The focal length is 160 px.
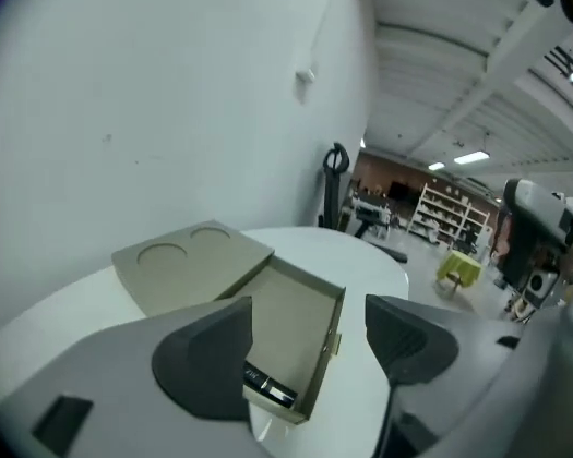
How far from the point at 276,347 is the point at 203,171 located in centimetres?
39.9

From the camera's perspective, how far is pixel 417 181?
3996 millimetres

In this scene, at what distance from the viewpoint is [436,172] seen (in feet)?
12.151

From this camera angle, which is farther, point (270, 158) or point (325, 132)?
point (325, 132)

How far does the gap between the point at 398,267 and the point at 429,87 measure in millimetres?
2739

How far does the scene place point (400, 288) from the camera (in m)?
0.405

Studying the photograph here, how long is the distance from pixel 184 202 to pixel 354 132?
1760mm

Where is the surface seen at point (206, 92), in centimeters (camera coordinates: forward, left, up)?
(28.1, 18.3, 29.2)

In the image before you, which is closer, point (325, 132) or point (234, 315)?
point (234, 315)

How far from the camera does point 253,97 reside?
0.386m

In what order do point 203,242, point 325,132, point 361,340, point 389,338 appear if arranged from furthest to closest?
point 325,132
point 203,242
point 361,340
point 389,338

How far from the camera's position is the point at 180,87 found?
23.3 centimetres

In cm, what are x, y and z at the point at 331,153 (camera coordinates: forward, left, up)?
(90.0, -26.0, 45.5)

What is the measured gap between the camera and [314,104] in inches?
25.61

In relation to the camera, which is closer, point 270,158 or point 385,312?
point 385,312

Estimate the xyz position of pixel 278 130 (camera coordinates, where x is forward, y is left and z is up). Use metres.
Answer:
(0.542, 0.035, 0.356)

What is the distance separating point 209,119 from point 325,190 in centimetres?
62.4

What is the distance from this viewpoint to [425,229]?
174.92 inches

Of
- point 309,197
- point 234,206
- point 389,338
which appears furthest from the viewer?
point 309,197

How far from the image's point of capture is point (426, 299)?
1.917 metres

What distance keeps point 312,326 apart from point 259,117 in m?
0.551

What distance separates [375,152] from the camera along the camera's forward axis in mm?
4286

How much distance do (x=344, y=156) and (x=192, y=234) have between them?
80.3 centimetres
